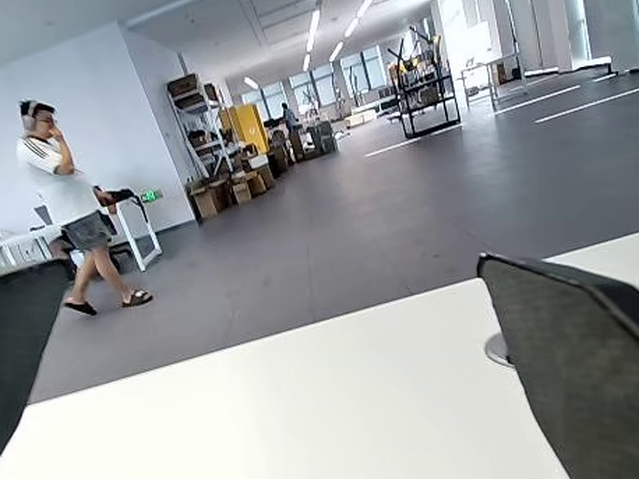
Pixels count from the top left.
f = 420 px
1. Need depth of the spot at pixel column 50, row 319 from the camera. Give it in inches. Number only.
3.5
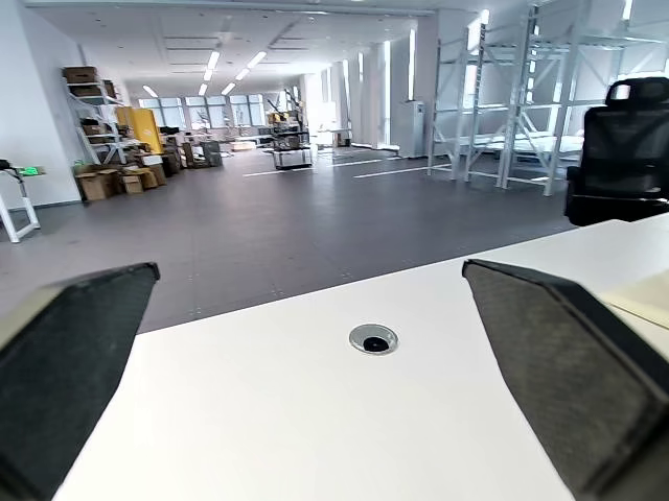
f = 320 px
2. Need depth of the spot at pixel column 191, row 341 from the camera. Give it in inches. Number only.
17.5
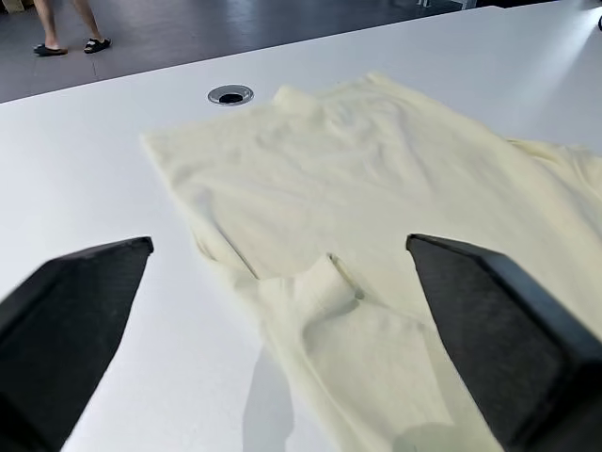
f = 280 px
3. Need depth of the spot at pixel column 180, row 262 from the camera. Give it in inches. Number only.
8.3
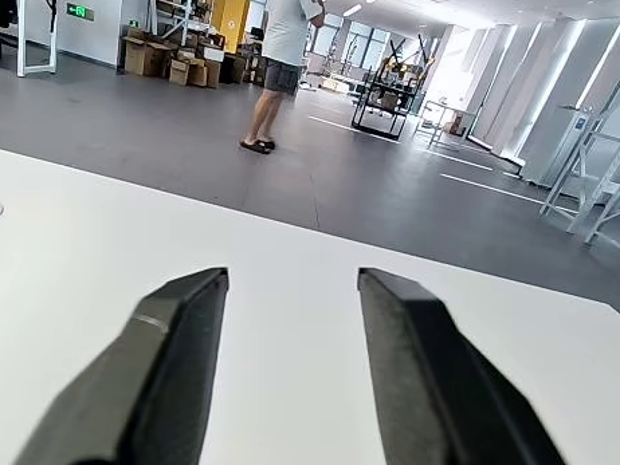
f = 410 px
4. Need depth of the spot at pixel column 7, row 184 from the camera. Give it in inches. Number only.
15.5
